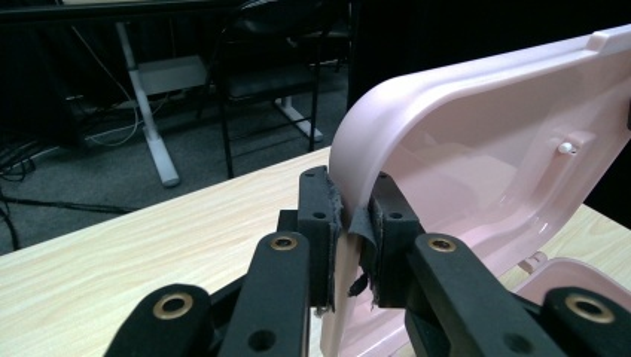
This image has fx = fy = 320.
line length the lid seen at [482, 140] to the spot at pixel [524, 211] - 11.2 cm
farther one between the spot at pixel [429, 253] and the lid seen at [482, 140] - The lid seen at [482, 140]
sensor-to-spot at pixel [189, 223] distance - 41.5 cm
straight-line distance the spot at pixel [429, 253] to the spot at pixel [189, 223] - 39.6 cm
camera proximity the spot at pixel [78, 203] vs the spot at pixel [524, 211] - The spot at pixel [524, 211]
the spot at pixel [133, 210] depth (from camera) - 128.7 cm
the spot at pixel [84, 52] depth from viewpoint - 155.7 cm
